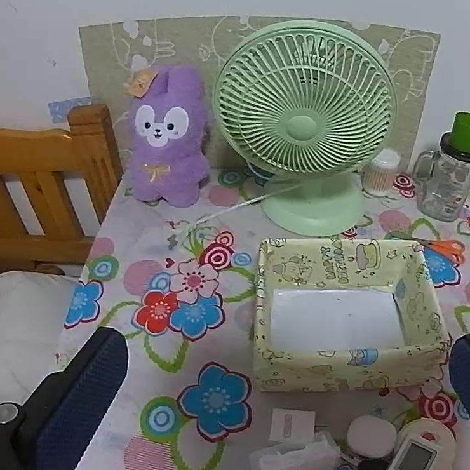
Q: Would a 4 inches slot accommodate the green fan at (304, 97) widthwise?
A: No.
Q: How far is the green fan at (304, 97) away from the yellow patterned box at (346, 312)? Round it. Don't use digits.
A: Eleven inches.
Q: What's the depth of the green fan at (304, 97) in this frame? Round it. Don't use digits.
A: Sixteen inches.
